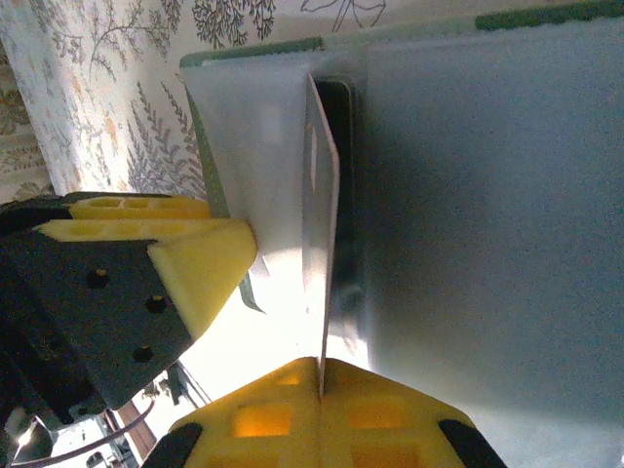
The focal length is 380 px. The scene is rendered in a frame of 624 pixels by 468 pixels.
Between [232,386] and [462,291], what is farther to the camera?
[232,386]

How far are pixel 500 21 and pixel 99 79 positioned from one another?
239mm

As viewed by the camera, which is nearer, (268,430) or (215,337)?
(268,430)

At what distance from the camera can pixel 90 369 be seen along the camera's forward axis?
11.2cm

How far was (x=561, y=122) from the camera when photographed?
0.065m

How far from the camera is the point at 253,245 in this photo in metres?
0.138

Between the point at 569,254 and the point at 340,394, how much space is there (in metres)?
0.051

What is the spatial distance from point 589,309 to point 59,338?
133 millimetres

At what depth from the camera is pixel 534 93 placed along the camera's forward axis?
66 mm

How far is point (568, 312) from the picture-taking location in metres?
0.075

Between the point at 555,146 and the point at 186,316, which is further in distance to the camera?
the point at 186,316

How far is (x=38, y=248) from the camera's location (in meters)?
0.098

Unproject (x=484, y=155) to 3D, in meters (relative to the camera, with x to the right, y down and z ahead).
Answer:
(0.034, -0.016, 0.076)

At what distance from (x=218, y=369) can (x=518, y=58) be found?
0.816ft

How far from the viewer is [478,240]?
8.4 centimetres

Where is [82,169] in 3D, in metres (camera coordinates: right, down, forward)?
(-0.218, -0.060, 0.353)

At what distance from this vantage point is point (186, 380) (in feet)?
1.121
